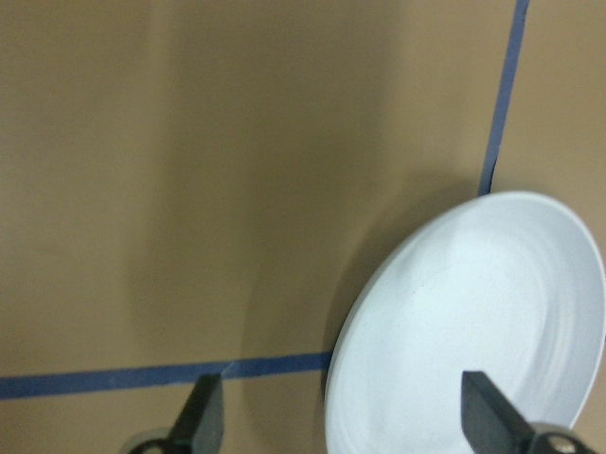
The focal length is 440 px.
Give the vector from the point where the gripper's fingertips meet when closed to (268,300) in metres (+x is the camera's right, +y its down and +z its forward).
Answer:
(-0.030, -0.024, 0.045)

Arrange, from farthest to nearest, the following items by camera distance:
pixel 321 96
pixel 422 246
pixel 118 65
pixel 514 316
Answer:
1. pixel 514 316
2. pixel 422 246
3. pixel 321 96
4. pixel 118 65

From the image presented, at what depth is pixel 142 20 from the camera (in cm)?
16.0

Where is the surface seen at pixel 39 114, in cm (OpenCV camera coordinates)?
(-9.3, -4.0, 15.3)

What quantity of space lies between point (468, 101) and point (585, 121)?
97mm

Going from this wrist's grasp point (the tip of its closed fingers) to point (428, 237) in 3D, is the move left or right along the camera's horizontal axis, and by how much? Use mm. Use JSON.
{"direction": "right", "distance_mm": 49}

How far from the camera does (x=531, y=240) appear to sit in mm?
259

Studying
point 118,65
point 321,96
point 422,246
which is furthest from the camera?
point 422,246

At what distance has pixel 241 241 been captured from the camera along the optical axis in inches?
7.63

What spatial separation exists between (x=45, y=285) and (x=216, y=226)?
68 mm

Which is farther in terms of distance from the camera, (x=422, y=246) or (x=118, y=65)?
(x=422, y=246)

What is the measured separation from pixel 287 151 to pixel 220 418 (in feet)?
0.362

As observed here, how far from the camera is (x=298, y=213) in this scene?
0.202 m

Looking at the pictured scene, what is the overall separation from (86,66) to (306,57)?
3.38 inches

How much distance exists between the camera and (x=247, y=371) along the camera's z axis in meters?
0.209

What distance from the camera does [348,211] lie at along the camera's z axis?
213 mm

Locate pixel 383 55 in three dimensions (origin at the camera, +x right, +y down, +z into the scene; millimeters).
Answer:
(36, -80, 203)

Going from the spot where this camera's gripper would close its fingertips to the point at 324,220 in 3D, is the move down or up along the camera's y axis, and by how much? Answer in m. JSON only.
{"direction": "up", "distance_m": 0.061}

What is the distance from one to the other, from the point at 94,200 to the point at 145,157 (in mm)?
25

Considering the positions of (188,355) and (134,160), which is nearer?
(134,160)

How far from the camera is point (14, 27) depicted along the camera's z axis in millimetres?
145

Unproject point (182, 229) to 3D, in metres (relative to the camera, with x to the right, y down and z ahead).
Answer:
(-0.051, 0.000, 0.182)

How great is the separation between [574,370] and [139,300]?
10.72 inches

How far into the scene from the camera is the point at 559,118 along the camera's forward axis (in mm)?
259

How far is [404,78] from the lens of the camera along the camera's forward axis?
210 mm

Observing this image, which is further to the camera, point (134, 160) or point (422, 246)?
point (422, 246)

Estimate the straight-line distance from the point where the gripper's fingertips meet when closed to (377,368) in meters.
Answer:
0.083
